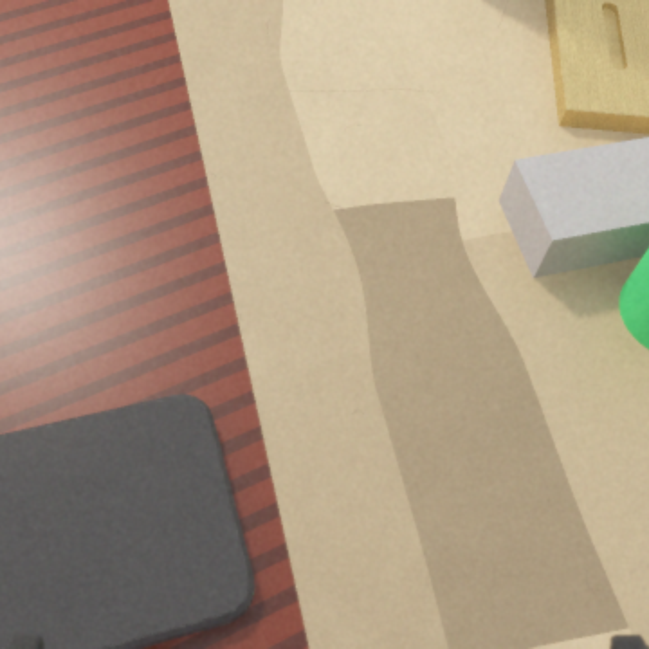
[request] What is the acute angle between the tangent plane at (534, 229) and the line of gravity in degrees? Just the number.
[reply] 0
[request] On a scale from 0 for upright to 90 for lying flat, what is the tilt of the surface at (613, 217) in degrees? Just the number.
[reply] 89
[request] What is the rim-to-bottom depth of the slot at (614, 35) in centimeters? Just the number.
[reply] 0.3
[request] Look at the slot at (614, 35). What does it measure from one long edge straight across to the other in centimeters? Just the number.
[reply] 0.7
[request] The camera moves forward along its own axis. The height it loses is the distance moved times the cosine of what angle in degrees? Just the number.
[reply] 30
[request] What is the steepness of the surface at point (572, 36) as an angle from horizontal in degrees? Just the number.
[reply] 0
